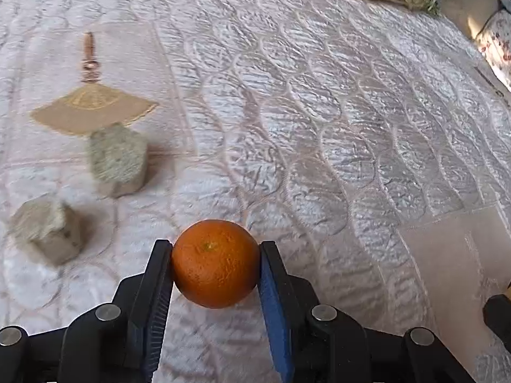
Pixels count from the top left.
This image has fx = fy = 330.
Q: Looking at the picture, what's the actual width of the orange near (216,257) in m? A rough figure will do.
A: 0.03
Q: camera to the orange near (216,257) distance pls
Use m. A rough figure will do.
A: 0.10
